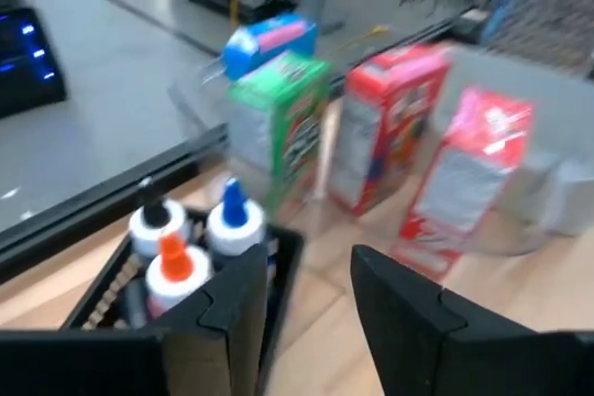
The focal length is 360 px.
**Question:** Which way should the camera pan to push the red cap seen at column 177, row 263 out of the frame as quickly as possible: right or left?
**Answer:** right

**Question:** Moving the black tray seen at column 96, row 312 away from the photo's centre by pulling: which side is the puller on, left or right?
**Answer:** left

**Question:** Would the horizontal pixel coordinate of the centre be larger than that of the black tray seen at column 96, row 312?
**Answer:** yes

